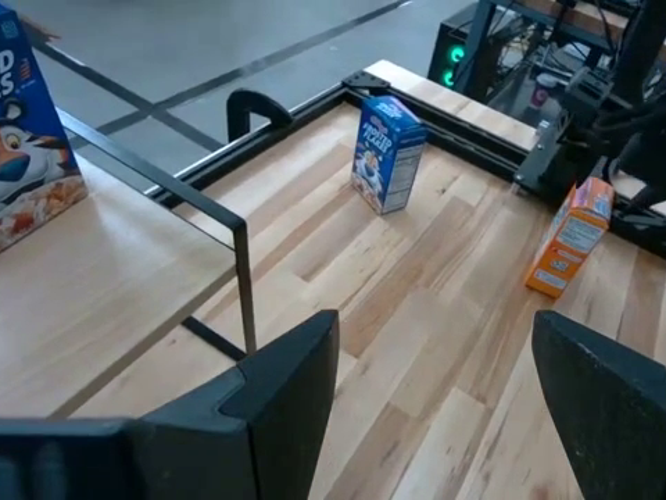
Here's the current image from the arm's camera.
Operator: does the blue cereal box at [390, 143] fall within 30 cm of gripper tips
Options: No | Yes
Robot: No
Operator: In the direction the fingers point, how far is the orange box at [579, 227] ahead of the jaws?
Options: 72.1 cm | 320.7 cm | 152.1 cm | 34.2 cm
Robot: 34.2 cm
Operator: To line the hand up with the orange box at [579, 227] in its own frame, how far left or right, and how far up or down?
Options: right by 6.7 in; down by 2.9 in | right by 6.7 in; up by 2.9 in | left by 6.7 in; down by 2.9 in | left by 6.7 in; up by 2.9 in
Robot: right by 6.7 in; down by 2.9 in
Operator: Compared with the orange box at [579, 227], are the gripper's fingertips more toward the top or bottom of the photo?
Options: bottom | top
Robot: bottom
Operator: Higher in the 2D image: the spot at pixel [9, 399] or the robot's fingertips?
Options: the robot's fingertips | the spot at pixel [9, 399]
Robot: the robot's fingertips
